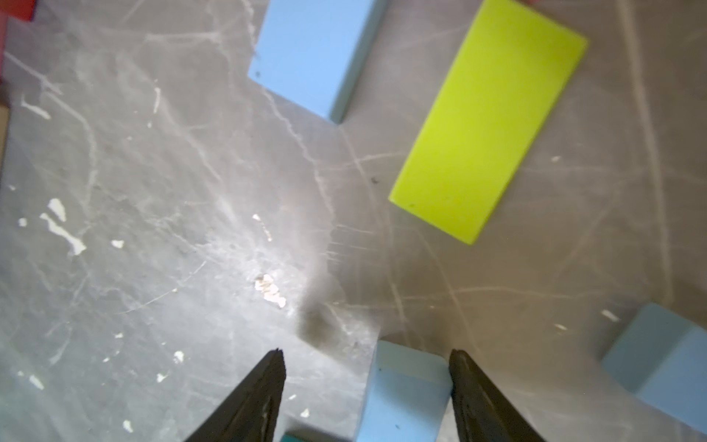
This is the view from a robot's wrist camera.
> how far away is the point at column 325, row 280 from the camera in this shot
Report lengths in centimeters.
Around 10.3 cm.
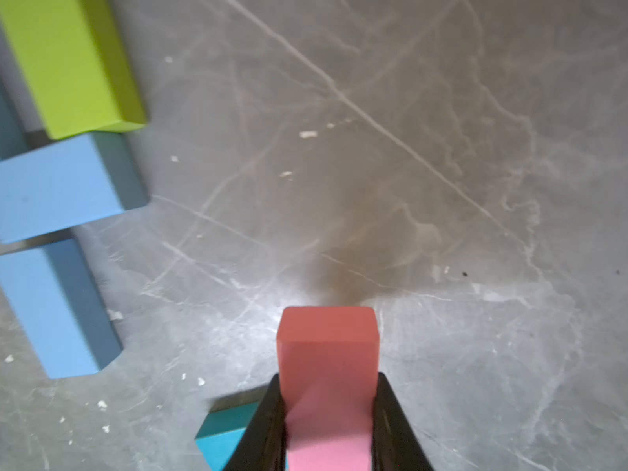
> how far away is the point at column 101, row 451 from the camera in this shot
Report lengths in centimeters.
Around 16.6 cm.
